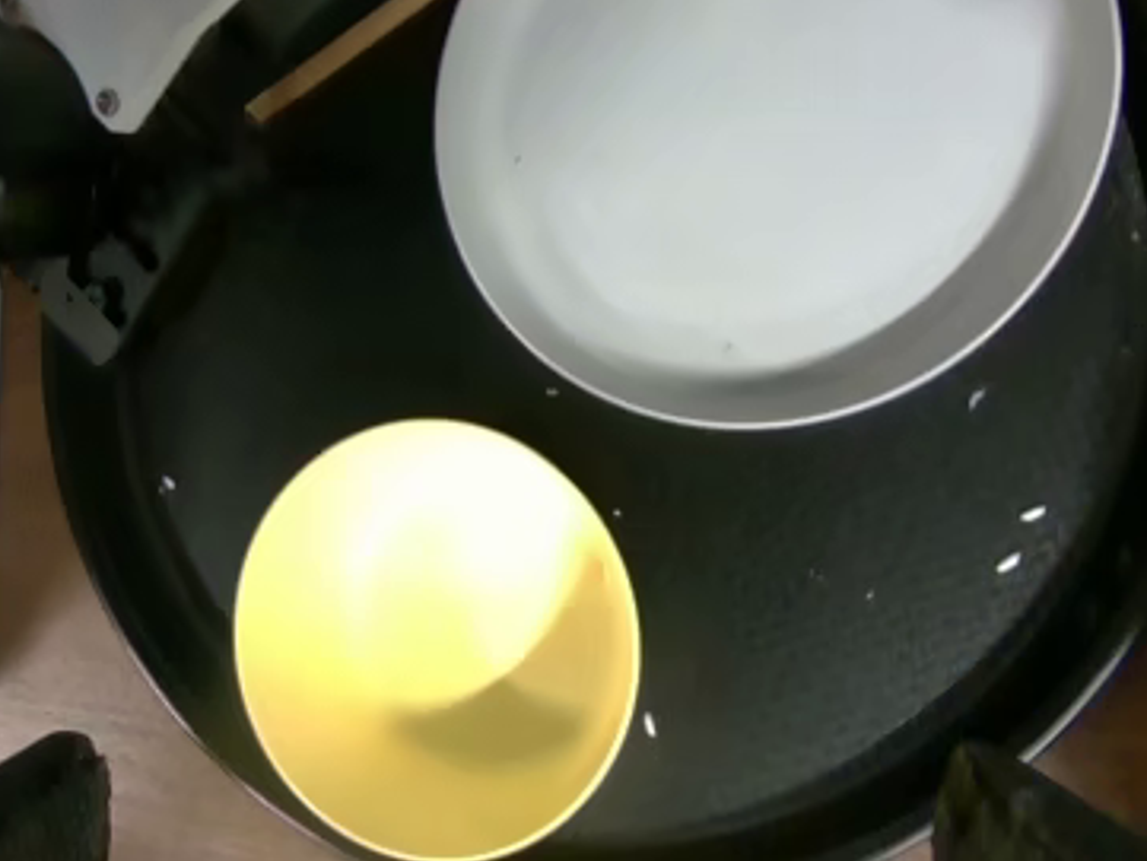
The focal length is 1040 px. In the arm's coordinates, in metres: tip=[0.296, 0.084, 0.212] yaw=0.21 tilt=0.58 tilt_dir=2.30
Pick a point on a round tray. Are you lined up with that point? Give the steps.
Round tray: pixel (881, 621)
Spot straight below the gripper: (745, 580)
Error right in the picture ≈ 0.038 m
Error up in the picture ≈ -0.010 m
Picture right, in the arm's axes = (cos(yaw), sin(yaw)) = (cos(0.21), sin(0.21)) = (0.978, 0.208)
Picture up, in the arm's axes = (-sin(yaw), cos(yaw)) = (-0.208, 0.978)
Move = error right * picture right + error up * picture up = 0.038 * (0.978, 0.208) + (-0.010) * (-0.208, 0.978) = (0.039, -0.002) m
Target = tip + move = (0.296, 0.084) + (0.039, -0.002) = (0.335, 0.082) m
Length of the move = sqrt(0.039^2 + (-0.002)^2) = 0.039 m
Lined up (within 0.02 m)? 0.039 >= 0.02, so no
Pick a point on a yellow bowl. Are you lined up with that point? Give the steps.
Yellow bowl: pixel (436, 605)
Spot straight below the gripper: (745, 580)
Error right in the picture ≈ -0.092 m
Error up in the picture ≈ -0.011 m
Picture right, in the arm's axes = (cos(yaw), sin(yaw)) = (cos(0.21), sin(0.21)) = (0.978, 0.208)
Picture up, in the arm's axes = (-sin(yaw), cos(yaw)) = (-0.208, 0.978)
Move = error right * picture right + error up * picture up = -0.092 * (0.978, 0.208) + (-0.011) * (-0.208, 0.978) = (-0.088, -0.030) m
Target = tip + move = (0.296, 0.084) + (-0.088, -0.030) = (0.208, 0.054) m
Length of the move = sqrt((-0.088)^2 + (-0.030)^2) = 0.093 m
Lined up (within 0.02 m)? 0.093 >= 0.02, so no
